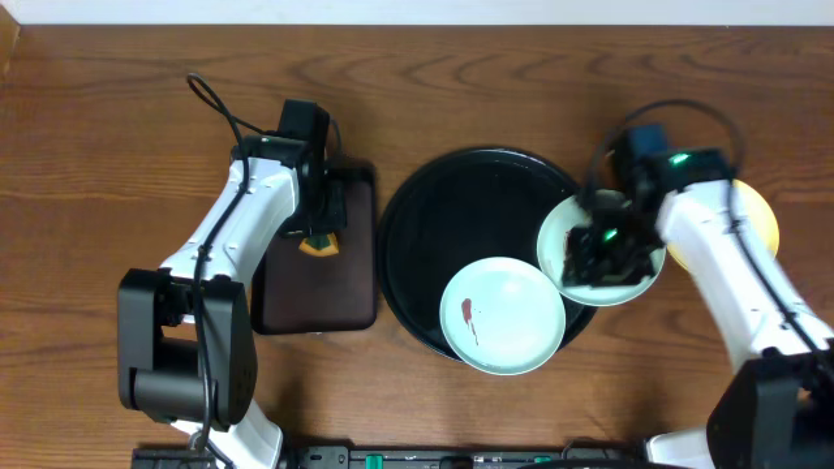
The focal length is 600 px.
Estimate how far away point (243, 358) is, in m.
0.488
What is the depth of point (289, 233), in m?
0.808
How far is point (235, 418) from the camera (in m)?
0.487
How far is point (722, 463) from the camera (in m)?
0.480
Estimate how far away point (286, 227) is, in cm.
79.8
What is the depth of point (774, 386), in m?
0.411
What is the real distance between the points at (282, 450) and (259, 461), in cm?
5.4
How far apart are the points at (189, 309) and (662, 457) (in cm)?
51.6
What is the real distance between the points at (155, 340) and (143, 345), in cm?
3.3
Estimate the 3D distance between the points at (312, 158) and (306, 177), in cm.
2.5
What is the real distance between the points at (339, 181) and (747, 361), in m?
0.540
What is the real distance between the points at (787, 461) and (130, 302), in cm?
50.6
